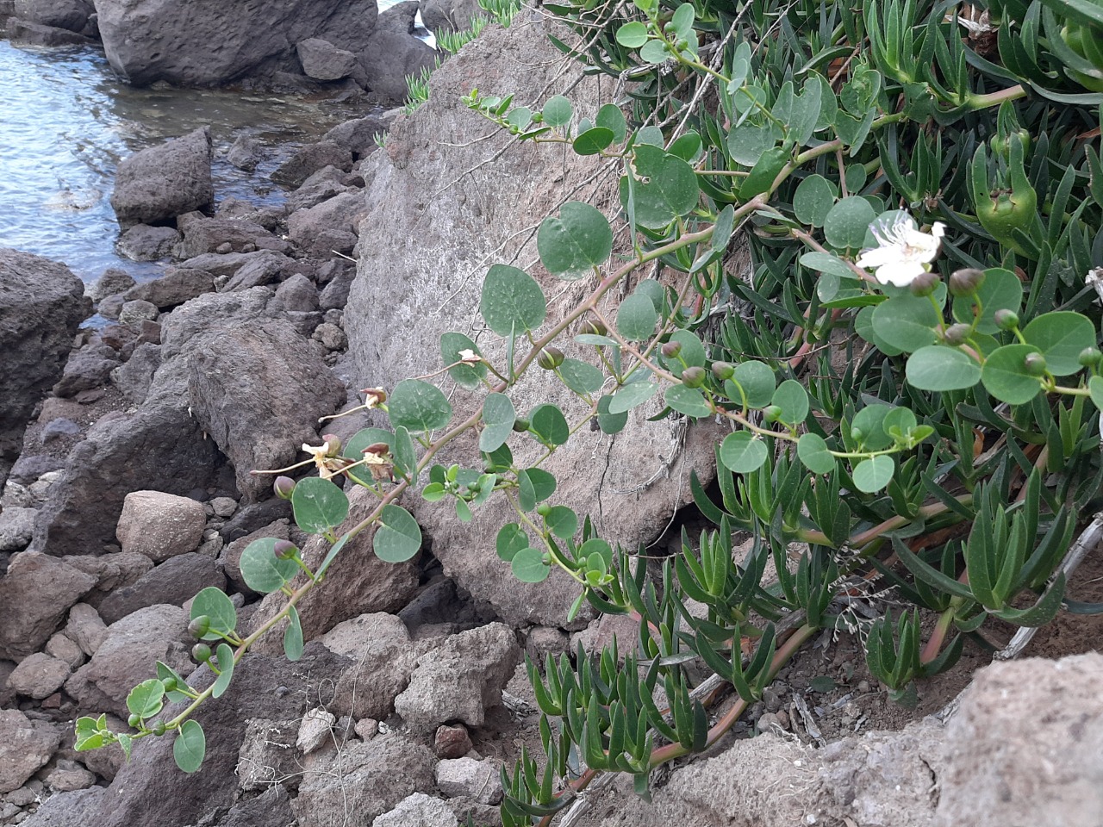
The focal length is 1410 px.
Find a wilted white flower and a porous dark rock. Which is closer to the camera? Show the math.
Wilted white flower: at (901, 249), depth: about 70.2 cm
Porous dark rock: at (258, 396), depth: about 189.5 cm
Compare the depths: 70.2 < 189.5
Answer: wilted white flower
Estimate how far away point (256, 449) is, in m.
1.858
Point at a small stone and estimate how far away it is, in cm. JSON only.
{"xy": [470, 780], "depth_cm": 107.6}
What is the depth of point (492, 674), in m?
1.199
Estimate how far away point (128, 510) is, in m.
1.839
